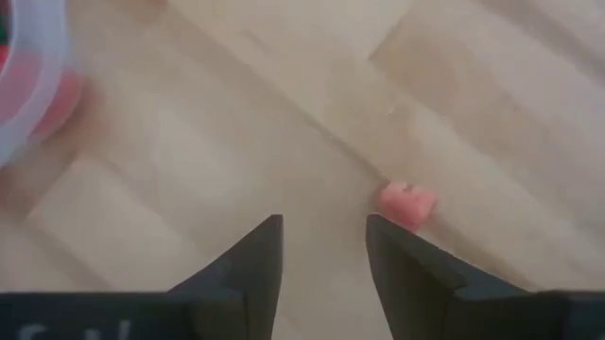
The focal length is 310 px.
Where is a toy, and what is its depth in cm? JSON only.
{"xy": [406, 201], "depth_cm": 14.9}
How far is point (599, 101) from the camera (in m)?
0.176
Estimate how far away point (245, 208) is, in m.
0.161
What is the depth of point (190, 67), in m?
0.164
